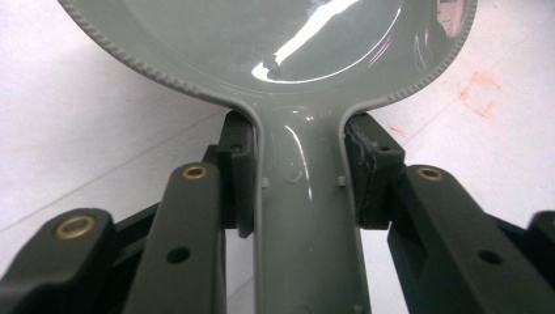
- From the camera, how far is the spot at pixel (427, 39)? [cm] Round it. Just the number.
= 13
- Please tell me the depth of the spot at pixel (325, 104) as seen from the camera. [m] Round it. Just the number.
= 0.11
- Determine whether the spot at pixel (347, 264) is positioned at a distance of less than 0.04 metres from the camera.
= no
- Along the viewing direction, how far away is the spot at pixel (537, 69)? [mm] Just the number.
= 260
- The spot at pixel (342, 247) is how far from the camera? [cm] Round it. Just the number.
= 9
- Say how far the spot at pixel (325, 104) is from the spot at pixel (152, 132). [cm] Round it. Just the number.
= 11
